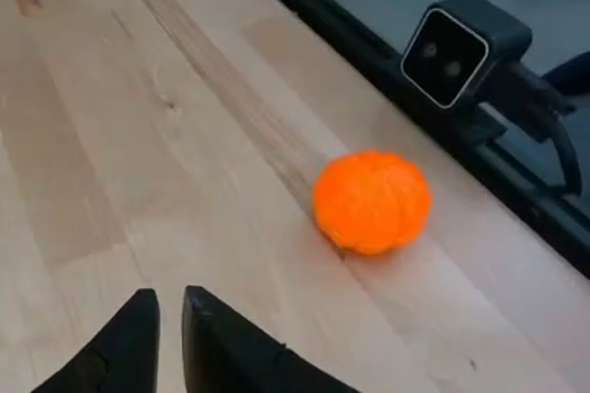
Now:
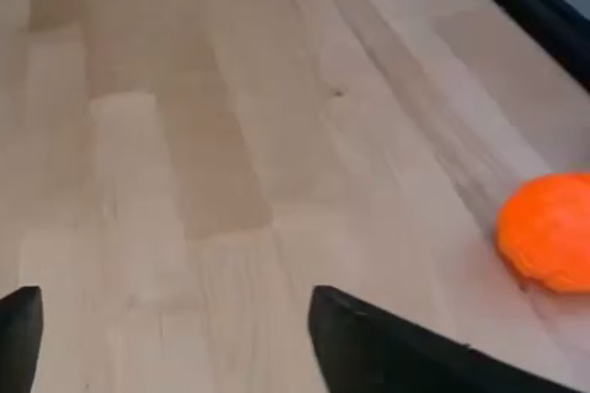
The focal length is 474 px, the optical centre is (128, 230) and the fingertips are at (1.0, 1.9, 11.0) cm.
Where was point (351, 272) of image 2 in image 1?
[202, 269]
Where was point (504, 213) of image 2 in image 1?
[316, 194]
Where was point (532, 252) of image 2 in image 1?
[341, 225]
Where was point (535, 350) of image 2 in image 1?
[361, 311]
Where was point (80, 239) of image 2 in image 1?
out of view
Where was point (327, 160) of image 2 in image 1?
[168, 169]
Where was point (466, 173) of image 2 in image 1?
[285, 162]
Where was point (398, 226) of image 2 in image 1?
[236, 220]
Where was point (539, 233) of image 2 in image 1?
[342, 208]
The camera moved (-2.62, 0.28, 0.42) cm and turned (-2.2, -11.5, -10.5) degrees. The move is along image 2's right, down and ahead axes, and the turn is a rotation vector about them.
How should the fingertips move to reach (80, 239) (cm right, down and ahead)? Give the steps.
In image 1: out of view, so can't triangulate
Depth by eye ≈ 26.7 cm
Right of the camera = (x - centre x) × depth / focal length = (80 - 128) × 26.7 / 474 = -2.7 cm
Down from the camera = (y - centre y) × depth / focal length = (239 - 230) × 26.7 / 474 = 0.5 cm
From the fingertips = (right, down, depth) - fingertips = (-2.7, 0.5, 26.7) - (1.0, 1.9, 11.0) = (-3.7, -1.4, 15.7) cm
Would closing now pinch that exact spot? no
